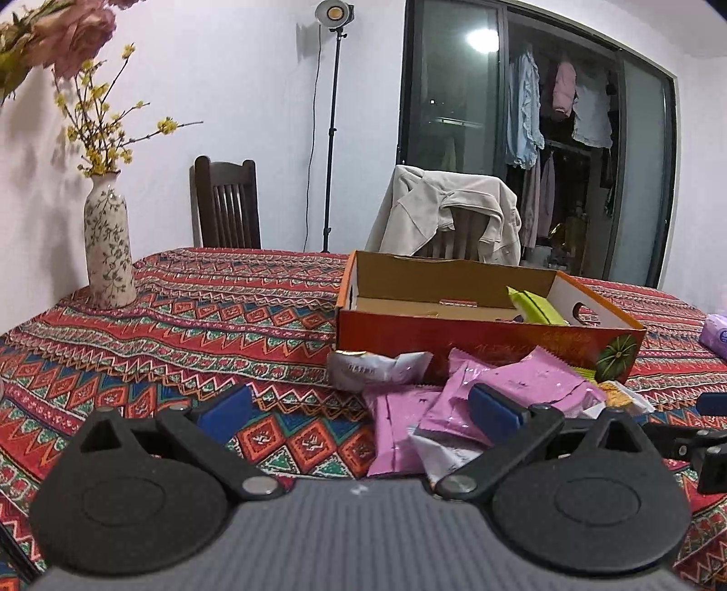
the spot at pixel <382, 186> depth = 1.9m
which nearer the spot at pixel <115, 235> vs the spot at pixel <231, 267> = The spot at pixel <115, 235>
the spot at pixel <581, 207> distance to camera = 3.3m
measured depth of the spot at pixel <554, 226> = 3.4m
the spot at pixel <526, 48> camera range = 1.9m
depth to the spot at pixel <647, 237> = 2.0m
